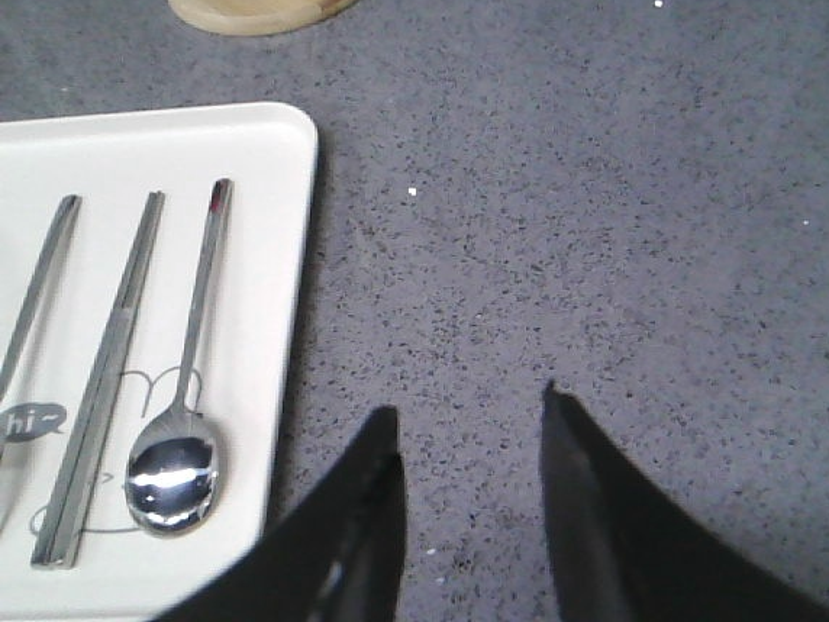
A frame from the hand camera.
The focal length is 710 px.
Input: With depth held fixed, what translation aligns the gripper with the slim silver utensil at (65, 513)? Tell me briefly.
Output: That's 15.6 cm to the left and 11.9 cm down.
Input: find the forward offset of the slim silver utensil at (65, 513) from the fingertips along the tool axis
Tell me briefly.
Output: 12.6 cm from the fingertips.
Input: I'd like to know the vertical offset, gripper frame, from my fingers' line to the spoon at (171, 473). Tell me briefly.
Output: Roughly 10.5 cm down.
Input: For the next grasp on the white plate at (107, 158), shift left or shift right? Tell me briefly.
Output: left
Input: Estimate the camera's range to the spoon at (171, 473). Tell me briefly.
Output: Somewhere near 27.9 cm.
Input: Forward gap along the gripper's axis between gripper tips and the white plate at (107, 158)? Tell me briefly.
Output: About 29.5 cm, forward only.
Input: lateral offset of the spoon at (171, 473) from the end effector's fingertips. Tell me briefly.
Output: Something like 11.5 cm to the left.
